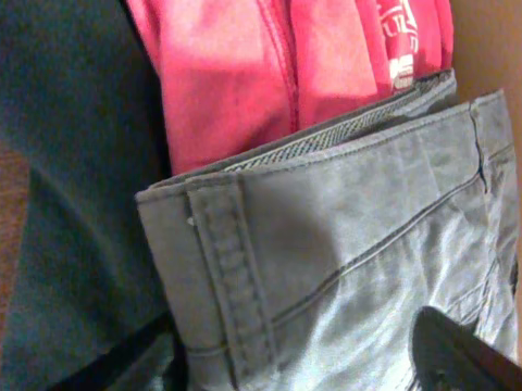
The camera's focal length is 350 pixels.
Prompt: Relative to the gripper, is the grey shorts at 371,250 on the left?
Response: no

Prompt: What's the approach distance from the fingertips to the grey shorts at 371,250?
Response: 22 millimeters forward.

